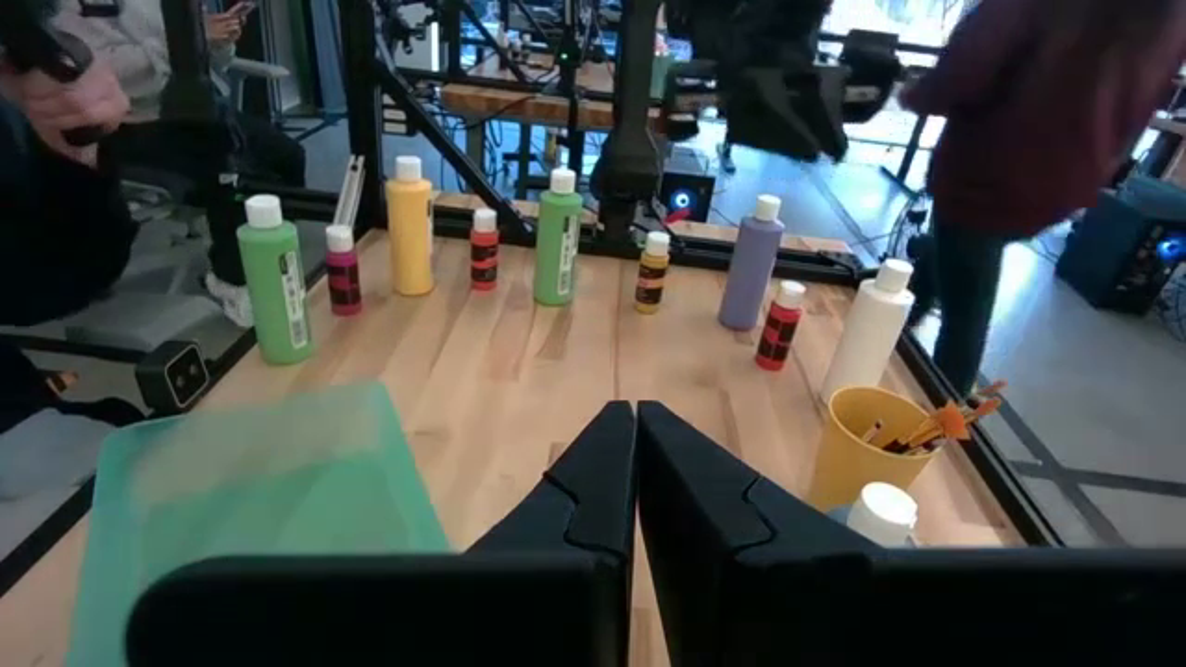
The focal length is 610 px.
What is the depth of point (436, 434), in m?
0.534
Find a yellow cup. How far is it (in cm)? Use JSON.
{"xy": [855, 464], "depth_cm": 43.2}
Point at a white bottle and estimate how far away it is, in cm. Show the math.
Position in the image: (883, 302)
Edges: (846, 323), (895, 344)
Size in the image = √((895 - 846)² + (344 - 323)²) = 53 px
Physical size ≈ 4.9 cm
Distance from the camera = focal length · physical size / size in the image = 610 · 4.9 / 53 = 56.4 cm
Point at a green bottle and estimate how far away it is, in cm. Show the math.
Position in the image: (269, 243)
Edges: (260, 195), (291, 362)
Size in the image = √((291 - 260)² + (362 - 195)²) = 170 px
Physical size ≈ 16.3 cm
Distance from the camera = focal length · physical size / size in the image = 610 · 16.3 / 170 = 58.5 cm
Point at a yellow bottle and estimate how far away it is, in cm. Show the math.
Position in the image: (410, 188)
Edges: (407, 156), (412, 295)
Size in the image = √((412 - 407)² + (295 - 156)²) = 139 px
Physical size ≈ 16.2 cm
Distance from the camera = focal length · physical size / size in the image = 610 · 16.2 / 139 = 71.1 cm
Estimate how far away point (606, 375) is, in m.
0.637
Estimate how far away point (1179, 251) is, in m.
2.689
